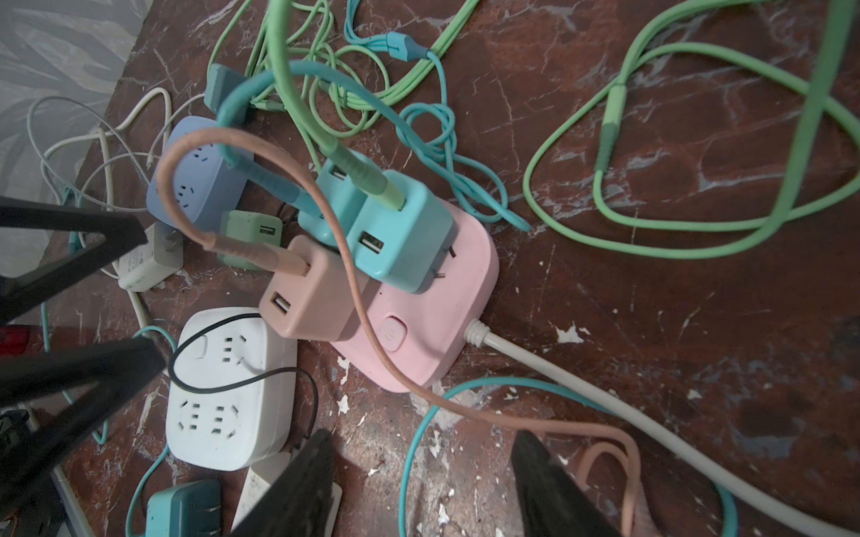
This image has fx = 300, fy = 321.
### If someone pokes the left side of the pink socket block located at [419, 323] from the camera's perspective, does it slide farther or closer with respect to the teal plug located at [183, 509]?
farther

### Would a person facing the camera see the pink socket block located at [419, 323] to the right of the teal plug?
no

